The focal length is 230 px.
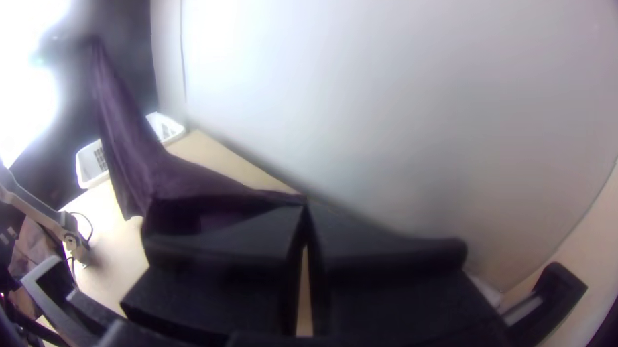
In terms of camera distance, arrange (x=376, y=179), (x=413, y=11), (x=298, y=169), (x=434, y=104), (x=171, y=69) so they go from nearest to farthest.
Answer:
(x=413, y=11) → (x=434, y=104) → (x=376, y=179) → (x=298, y=169) → (x=171, y=69)

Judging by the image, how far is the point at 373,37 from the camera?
0.473 meters

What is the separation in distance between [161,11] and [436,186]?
5.545 ft

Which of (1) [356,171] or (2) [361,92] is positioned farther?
(1) [356,171]

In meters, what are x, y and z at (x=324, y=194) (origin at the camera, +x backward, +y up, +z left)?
(-0.843, -0.078, -0.055)

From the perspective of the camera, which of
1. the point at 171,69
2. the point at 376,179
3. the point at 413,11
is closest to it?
the point at 413,11

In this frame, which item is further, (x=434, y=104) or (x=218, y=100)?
(x=218, y=100)

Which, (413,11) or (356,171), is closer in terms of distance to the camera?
(413,11)

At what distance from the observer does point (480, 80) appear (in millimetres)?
378

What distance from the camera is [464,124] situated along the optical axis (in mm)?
450

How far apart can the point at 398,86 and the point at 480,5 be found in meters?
0.302

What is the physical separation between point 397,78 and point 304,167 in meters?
0.460

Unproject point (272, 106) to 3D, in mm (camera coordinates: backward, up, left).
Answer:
(-779, 233, 129)

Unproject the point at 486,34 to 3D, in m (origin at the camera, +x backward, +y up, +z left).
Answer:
(-0.318, 0.286, -0.395)

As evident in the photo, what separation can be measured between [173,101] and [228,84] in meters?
0.703

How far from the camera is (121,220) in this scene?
20.67 inches

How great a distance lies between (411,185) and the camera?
0.619 meters

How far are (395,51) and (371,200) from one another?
0.462m

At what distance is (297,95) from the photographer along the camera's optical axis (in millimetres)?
694

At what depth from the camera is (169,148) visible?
0.817 metres

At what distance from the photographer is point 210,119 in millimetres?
1067

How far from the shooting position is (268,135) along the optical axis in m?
0.863

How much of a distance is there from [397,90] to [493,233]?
0.532 meters
